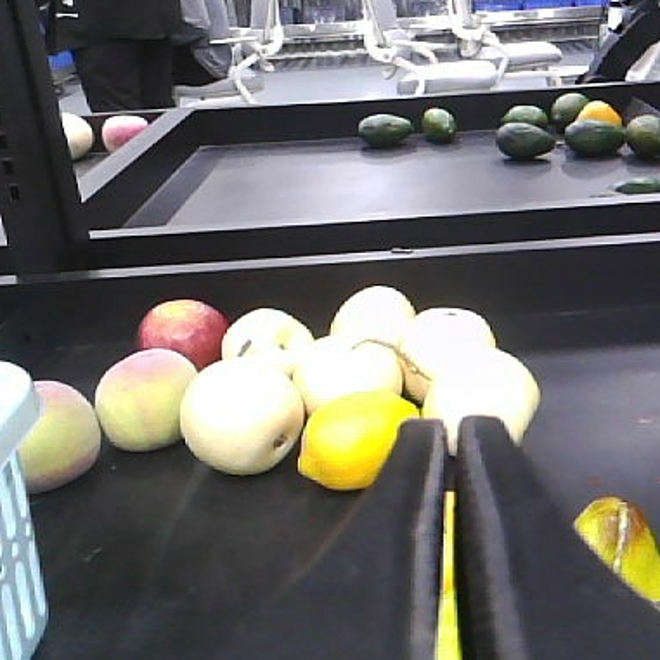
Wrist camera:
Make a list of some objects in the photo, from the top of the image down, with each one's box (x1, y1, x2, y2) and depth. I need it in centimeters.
yellow lemon: [577, 100, 624, 126]; 142.0 cm
green avocado: [501, 104, 549, 128]; 150.1 cm
green avocado: [421, 107, 457, 144]; 151.1 cm
green avocado: [359, 113, 414, 149]; 149.4 cm
green avocado: [565, 120, 625, 158]; 137.3 cm
green avocado: [495, 121, 556, 161]; 136.4 cm
red apple: [137, 298, 230, 371]; 72.7 cm
yellow lemon: [298, 390, 419, 490]; 57.5 cm

